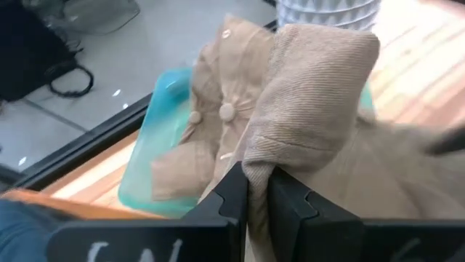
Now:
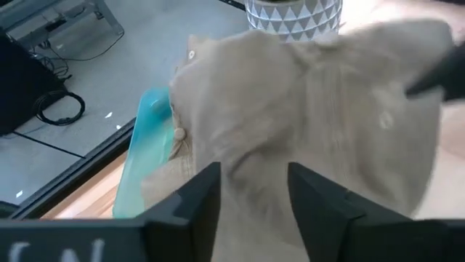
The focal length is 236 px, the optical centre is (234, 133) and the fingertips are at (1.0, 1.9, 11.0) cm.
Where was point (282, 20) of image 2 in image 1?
[317, 11]
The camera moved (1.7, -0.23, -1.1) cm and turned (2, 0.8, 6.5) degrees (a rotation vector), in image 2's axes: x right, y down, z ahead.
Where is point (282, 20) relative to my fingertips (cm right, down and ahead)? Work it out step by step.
In image 1: (317, 11)
Lens distortion: small
Corrected for the turn = (317, 11) rotated by (-2, -0.8, -6.5) degrees = (298, 14)
Disparity in x = 298 - 282 = 16 px
Pixels from centre = 298 - 234 = 64 px
Depth = (focal length * move right - pixels from centre * move ahead) / disparity = (236 * 1.7 - 64 * (-1.1)) / 16 = (401.2 - (-70.4)) / 16 = 471.6 / 16 = 29.5 cm
Right of the camera ≈ 6.1 cm
Down from the camera ≈ -14.2 cm
Offset = (right, down, depth) - fingertips = (6.1, -14.2, 29.5) - (1.0, 1.9, 11.0) = (5.1, -16.1, 18.5) cm
If I closed now, would that point be between the fingertips? no
